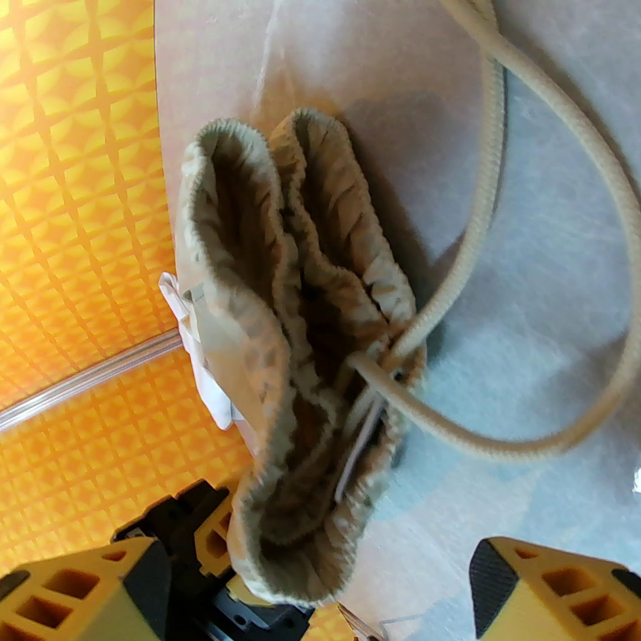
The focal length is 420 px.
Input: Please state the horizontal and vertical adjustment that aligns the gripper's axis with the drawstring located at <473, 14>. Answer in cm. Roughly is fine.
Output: Move the gripper 3 cm to the right and 12 cm up.
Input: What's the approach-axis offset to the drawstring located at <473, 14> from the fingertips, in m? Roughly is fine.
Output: Estimated 0.03 m.
